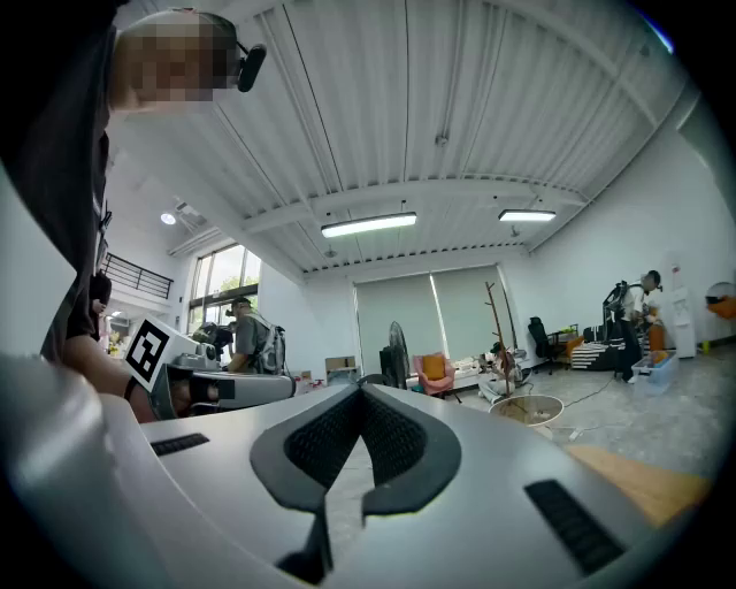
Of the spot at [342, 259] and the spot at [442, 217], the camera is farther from the spot at [342, 259].
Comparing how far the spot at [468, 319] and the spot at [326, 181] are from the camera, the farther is the spot at [468, 319].
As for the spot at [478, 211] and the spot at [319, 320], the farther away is the spot at [319, 320].
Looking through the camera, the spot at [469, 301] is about 3.37 metres away.
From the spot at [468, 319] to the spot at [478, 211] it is 2.11 metres.
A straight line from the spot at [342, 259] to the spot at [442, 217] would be 1.98 metres long.
